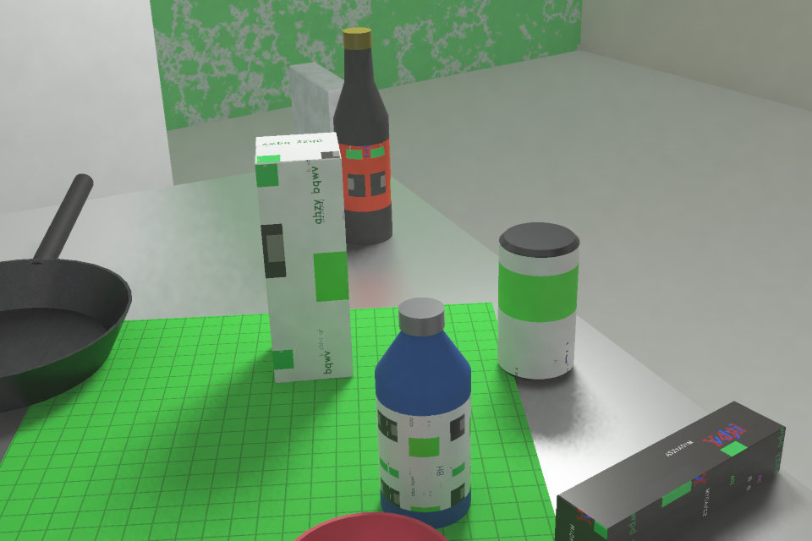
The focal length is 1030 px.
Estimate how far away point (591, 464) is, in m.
0.766
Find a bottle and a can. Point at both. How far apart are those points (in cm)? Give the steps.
Bottle: pixel (364, 144), depth ≈ 109.6 cm
Can: pixel (537, 300), depth ≈ 83.7 cm
Offset in the image plane ≈ 21.8 cm
Depth offset = 109.6 - 83.7 = 25.9 cm
Distance = sqrt(offset in the image plane^2 + depth offset^2) = sqrt(21.8^2 + 25.9^2) = 33.9 cm
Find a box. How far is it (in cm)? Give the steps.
Pixel: (673, 479)
Edge pixels: (649, 445), (691, 524)
Size in the image = sqrt((691 - 649)^2 + (524 - 445)^2) = 89 px
True size ≈ 5.8 cm
Distance = focal length * true size / size in the image = 1030 * 5.8 / 89 = 67.1 cm
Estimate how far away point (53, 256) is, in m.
1.038
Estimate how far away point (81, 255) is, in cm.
114.0
